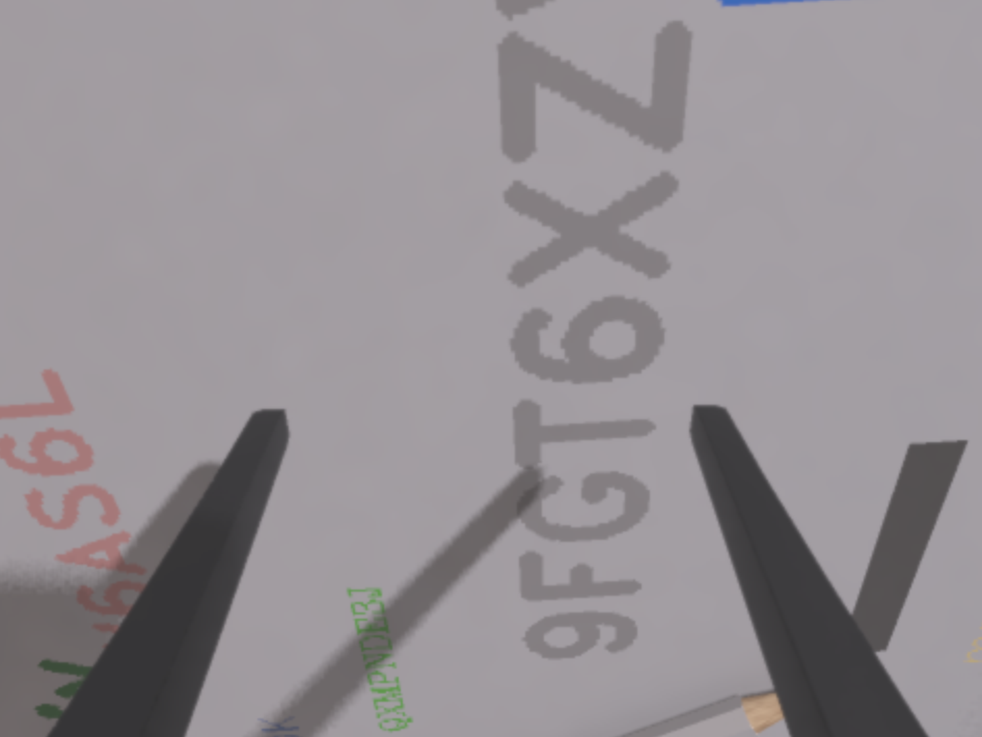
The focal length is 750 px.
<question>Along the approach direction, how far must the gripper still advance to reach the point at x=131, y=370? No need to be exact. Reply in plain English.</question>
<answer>17 millimeters or so.</answer>
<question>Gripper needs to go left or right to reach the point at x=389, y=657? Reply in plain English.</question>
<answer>Left, I think.</answer>
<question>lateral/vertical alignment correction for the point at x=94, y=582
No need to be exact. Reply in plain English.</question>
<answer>Correction is 78 millimeters to the left and 56 millimeters down.</answer>
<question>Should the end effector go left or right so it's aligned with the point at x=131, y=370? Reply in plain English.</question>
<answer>That's left.</answer>
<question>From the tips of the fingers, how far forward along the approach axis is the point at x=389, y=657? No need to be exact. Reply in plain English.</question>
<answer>The point at x=389, y=657: 23 millimeters.</answer>
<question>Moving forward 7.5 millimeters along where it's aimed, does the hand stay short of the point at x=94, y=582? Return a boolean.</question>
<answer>true</answer>
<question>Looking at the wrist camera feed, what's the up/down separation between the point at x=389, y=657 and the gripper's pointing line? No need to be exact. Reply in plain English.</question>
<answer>Roughly 84 millimeters down.</answer>
